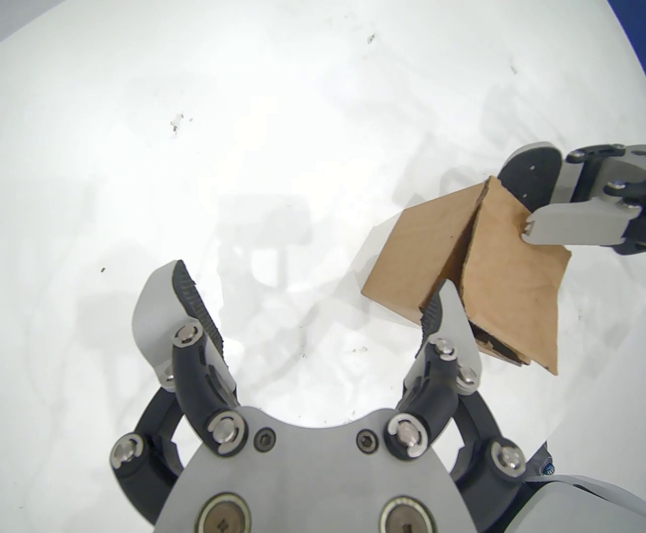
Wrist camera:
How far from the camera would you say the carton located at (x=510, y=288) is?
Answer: That's 12.1 centimeters.
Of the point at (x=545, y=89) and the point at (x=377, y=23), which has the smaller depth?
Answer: Should be the point at (x=377, y=23).
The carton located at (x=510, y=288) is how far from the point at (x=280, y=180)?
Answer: Looks like 16.2 centimeters.
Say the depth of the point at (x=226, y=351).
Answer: Somewhere near 17.8 centimeters.
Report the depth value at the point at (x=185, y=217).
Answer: Looks like 17.0 centimeters.
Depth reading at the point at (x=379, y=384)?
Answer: That's 20.4 centimeters.
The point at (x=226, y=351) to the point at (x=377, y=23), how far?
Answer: Looks like 30.1 centimeters.
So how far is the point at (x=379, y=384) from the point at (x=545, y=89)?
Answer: The distance is about 35.8 centimeters.
